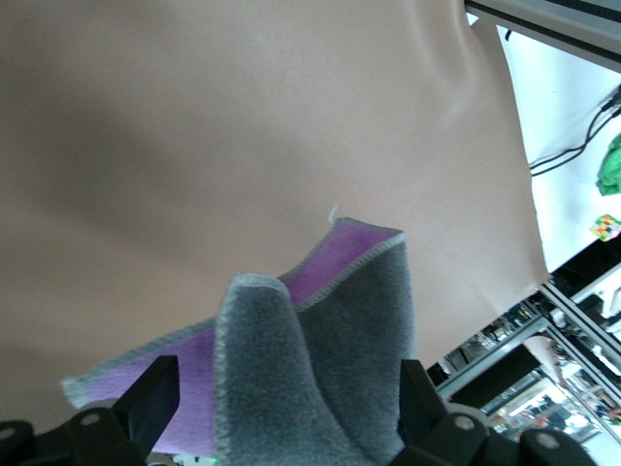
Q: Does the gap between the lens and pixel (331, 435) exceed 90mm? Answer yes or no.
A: Yes
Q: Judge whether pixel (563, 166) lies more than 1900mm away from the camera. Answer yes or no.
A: No
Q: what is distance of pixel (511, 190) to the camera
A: About 857mm
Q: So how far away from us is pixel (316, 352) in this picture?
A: About 194mm
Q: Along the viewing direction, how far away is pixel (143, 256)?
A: About 536mm
